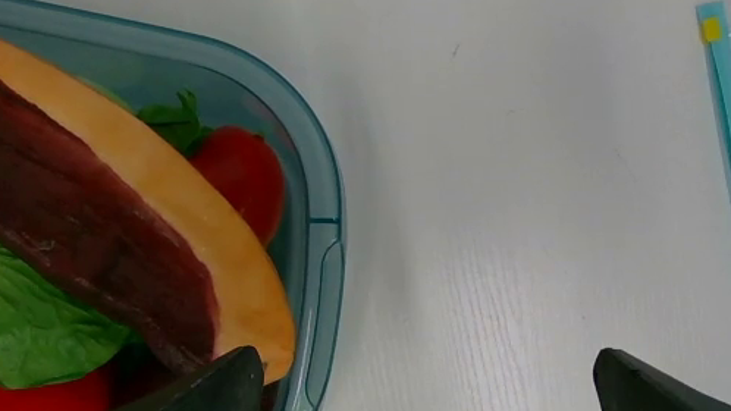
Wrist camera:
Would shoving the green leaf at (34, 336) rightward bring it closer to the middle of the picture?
yes
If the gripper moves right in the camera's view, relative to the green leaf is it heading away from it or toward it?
away from it
